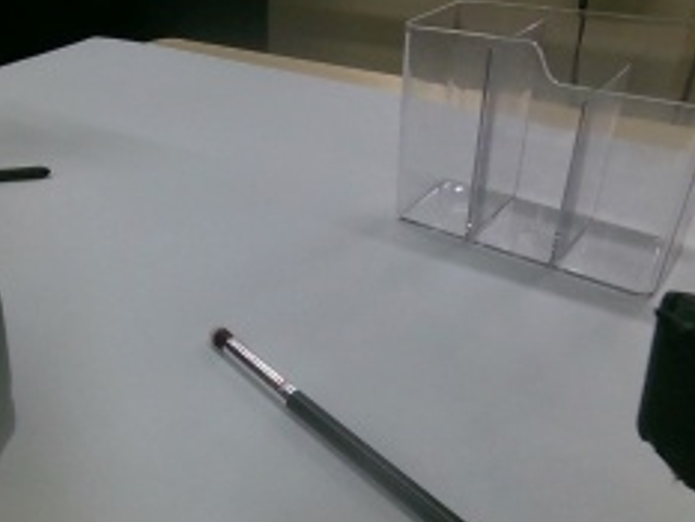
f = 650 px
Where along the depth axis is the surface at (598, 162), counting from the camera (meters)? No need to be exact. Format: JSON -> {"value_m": 0.28}
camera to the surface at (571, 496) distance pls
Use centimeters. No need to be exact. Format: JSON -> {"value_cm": 21}
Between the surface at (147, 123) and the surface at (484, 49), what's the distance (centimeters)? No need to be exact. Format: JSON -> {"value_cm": 28}
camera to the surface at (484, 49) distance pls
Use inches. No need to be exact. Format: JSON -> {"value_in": 11}
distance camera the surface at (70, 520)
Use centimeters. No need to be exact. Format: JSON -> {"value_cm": 19}
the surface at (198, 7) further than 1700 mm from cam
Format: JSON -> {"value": false}
